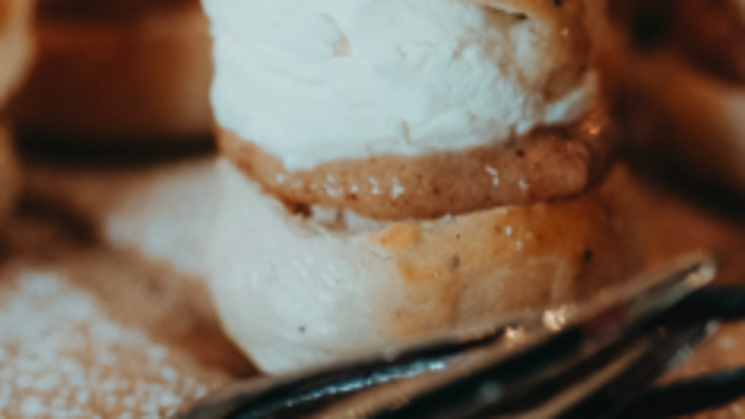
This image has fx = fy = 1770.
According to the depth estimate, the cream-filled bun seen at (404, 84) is 9 in from the camera.
